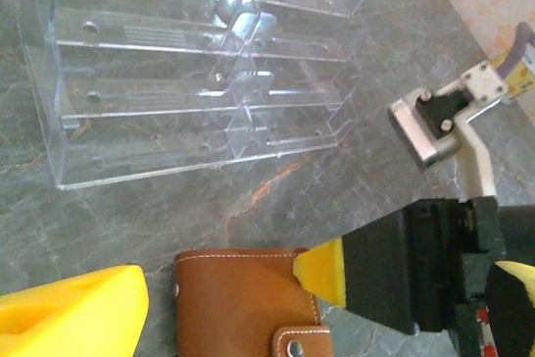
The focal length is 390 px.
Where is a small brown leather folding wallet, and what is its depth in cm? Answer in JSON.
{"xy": [249, 321], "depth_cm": 18.2}
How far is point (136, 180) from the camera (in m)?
0.203
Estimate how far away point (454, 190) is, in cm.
38.5
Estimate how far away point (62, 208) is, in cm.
17.6
